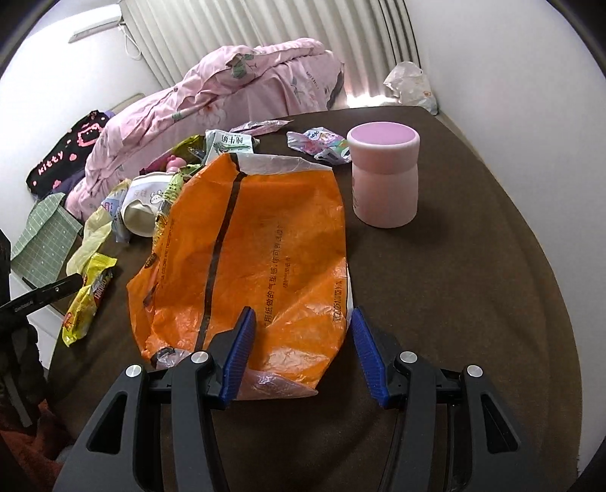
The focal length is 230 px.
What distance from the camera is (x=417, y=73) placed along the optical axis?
1.156 metres

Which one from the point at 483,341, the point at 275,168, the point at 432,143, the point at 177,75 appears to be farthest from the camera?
the point at 177,75

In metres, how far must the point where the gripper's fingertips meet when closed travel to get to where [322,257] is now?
0.036

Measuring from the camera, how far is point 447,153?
0.717ft

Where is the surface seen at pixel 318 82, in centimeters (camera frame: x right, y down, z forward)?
(5.6, -63.3, 69.6)

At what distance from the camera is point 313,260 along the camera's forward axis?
0.132 m

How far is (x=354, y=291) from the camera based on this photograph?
138 mm

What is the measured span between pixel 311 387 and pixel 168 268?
95mm

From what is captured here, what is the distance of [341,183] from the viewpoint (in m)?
0.215

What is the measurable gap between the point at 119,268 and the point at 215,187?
20.1 cm

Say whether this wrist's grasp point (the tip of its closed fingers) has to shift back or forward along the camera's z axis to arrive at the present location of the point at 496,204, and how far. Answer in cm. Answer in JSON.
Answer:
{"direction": "forward", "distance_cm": 2.2}

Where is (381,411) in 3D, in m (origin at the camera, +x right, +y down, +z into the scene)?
(0.037, 0.075, 0.089)

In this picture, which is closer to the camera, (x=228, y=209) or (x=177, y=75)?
(x=228, y=209)

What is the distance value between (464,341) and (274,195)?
0.137m

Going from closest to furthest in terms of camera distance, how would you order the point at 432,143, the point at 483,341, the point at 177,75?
1. the point at 483,341
2. the point at 432,143
3. the point at 177,75

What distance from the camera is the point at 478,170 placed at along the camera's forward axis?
187 millimetres

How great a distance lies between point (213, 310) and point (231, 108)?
547 mm

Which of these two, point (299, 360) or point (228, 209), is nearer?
point (299, 360)

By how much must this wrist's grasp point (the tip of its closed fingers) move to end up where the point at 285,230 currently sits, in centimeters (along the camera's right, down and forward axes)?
(-1.2, -5.0, 0.6)

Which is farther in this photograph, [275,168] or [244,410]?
[275,168]

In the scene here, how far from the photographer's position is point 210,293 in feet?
0.390

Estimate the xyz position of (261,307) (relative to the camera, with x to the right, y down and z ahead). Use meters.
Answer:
(-0.022, 0.028, 0.120)

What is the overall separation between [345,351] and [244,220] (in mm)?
92

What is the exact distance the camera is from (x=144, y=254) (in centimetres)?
22.0

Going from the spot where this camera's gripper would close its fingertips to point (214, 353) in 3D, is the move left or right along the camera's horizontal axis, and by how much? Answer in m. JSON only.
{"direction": "left", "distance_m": 0.034}

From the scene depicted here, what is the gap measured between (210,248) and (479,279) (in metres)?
0.165

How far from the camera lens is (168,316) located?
110mm
